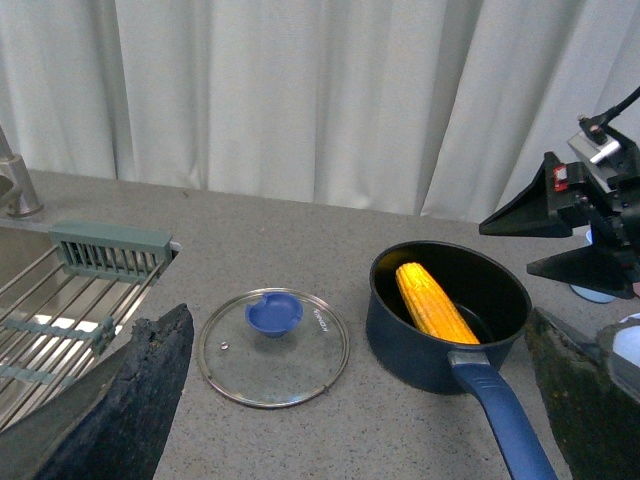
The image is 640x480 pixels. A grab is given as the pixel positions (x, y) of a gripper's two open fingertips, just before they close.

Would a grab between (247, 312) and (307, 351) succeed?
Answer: Yes

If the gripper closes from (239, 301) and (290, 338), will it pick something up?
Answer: No

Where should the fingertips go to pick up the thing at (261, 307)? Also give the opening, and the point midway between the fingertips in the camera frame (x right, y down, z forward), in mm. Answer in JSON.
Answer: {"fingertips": [[236, 333], [311, 331]], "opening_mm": 82, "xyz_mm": [-50, 95, 439]}

